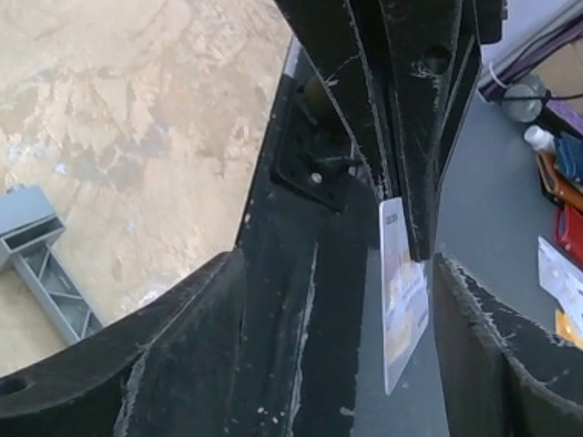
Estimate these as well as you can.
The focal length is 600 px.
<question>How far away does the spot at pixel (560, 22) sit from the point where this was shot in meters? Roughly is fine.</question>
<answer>0.71 metres.</answer>
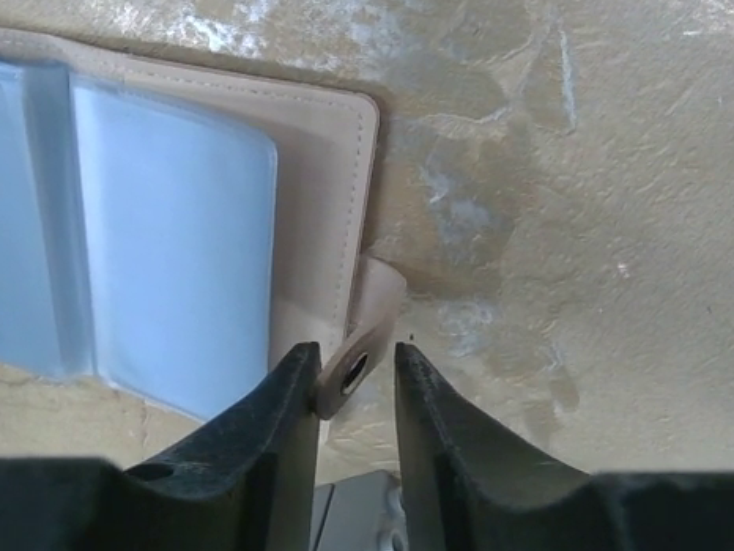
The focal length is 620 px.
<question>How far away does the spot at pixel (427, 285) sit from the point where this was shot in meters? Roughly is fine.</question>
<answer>0.16 metres.</answer>
